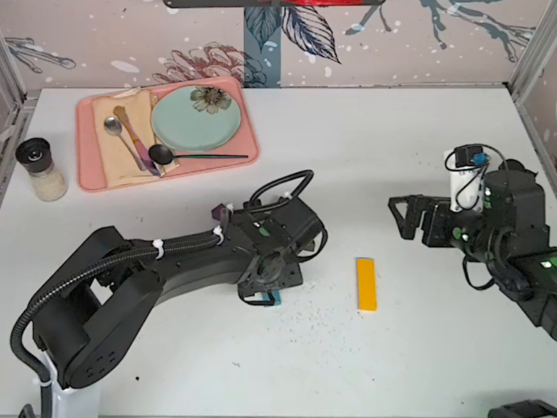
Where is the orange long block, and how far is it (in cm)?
(368, 273), 94.2 cm
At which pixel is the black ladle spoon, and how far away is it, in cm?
(157, 154), 108.5 cm
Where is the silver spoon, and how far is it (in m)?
(112, 125), 1.143 m
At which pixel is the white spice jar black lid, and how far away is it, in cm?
(47, 180), 99.8 cm
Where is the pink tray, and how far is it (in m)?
(243, 145), 1.121 m
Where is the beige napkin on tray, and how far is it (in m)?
(123, 169), 1.077 m
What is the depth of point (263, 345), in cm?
86.6
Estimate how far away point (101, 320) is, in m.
0.48
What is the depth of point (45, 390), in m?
0.54
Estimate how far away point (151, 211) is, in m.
1.05
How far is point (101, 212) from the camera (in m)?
1.04
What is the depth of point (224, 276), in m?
0.62
